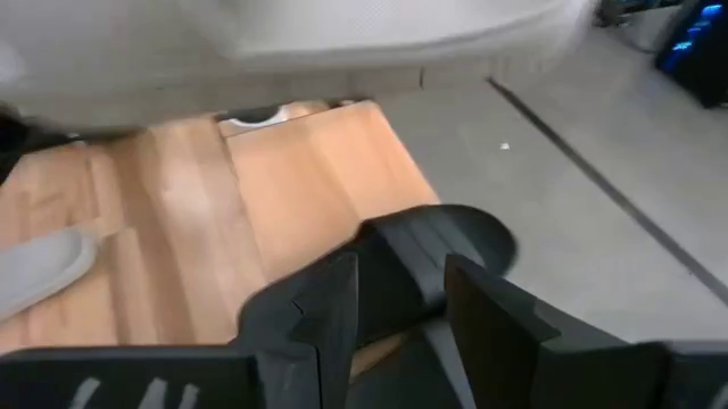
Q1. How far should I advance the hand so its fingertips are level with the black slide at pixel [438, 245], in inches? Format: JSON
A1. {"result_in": 7.3}

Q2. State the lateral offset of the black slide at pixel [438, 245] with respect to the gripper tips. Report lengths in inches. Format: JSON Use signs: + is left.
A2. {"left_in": -1.8}

